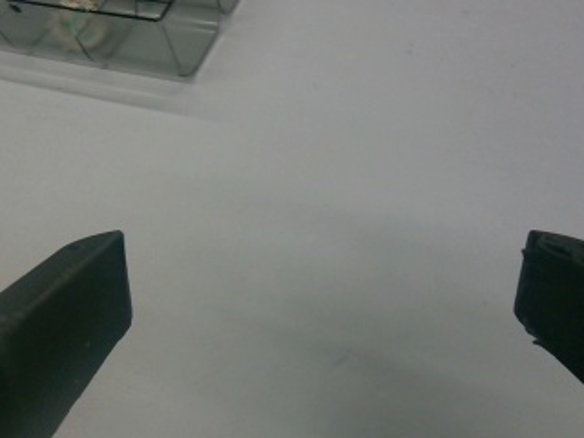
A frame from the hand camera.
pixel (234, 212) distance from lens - 18.8 cm
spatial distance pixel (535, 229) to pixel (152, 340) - 17.1 cm
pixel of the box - (93, 31)
